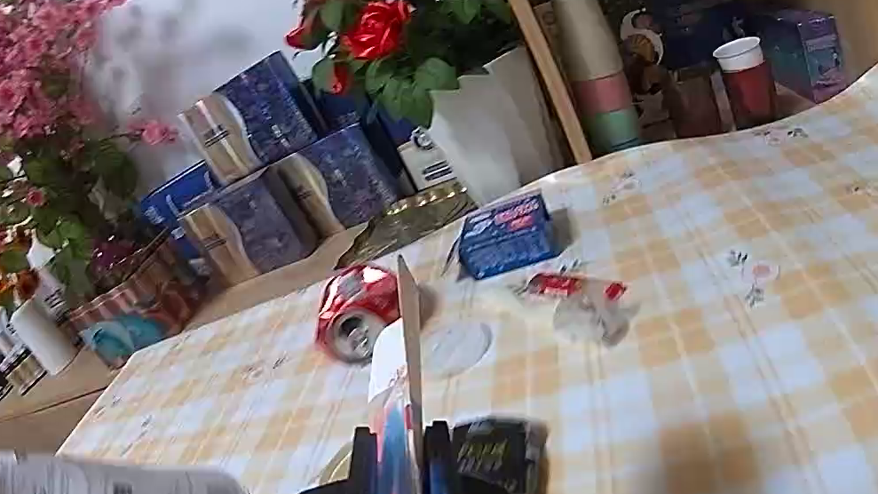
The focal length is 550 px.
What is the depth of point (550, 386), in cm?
34.5
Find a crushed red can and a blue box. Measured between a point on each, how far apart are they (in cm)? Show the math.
Crushed red can: pixel (359, 306), depth ≈ 45.7 cm
Blue box: pixel (512, 235), depth ≈ 47.4 cm
Difference across the image ≈ 14.7 cm
Depth difference = 47.4 - 45.7 = 1.7 cm
Distance = √(difference across the image² + depth difference²) = √(14.7² + 1.7²) = 14.8 cm
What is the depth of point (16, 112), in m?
0.823
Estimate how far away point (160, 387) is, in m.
0.662
